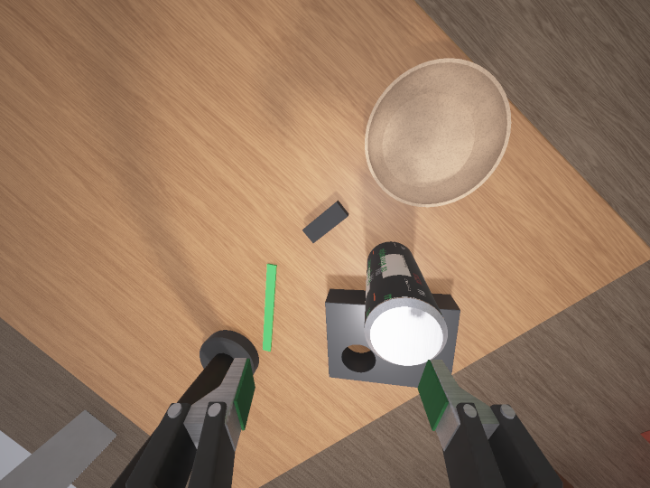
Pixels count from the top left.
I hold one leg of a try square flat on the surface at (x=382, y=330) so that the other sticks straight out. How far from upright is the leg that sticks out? 0°
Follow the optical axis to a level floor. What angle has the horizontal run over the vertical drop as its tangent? 20°
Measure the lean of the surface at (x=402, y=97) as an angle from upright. 40°
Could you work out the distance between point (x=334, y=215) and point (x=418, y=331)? 14.8 centimetres
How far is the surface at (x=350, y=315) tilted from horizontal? 0°
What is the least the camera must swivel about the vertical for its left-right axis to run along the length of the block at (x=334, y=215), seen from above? 40°
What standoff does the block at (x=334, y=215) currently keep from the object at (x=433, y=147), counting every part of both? 4.6 centimetres
